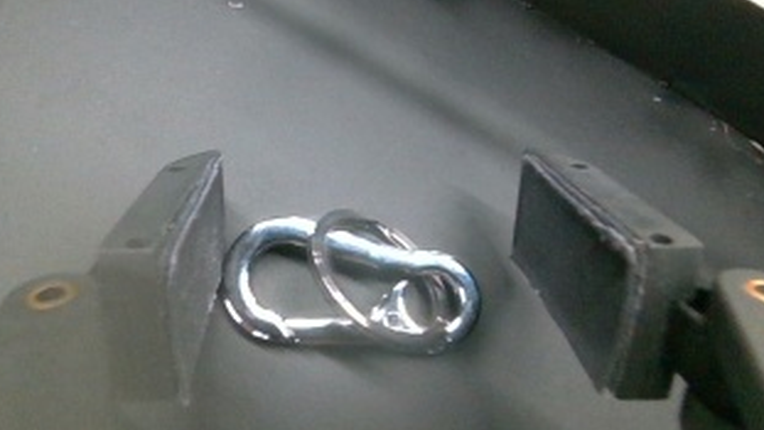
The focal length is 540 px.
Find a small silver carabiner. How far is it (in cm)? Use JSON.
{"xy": [347, 237], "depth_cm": 11.0}
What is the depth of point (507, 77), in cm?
13.3
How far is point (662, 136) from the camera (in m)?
0.13
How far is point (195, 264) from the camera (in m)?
0.07
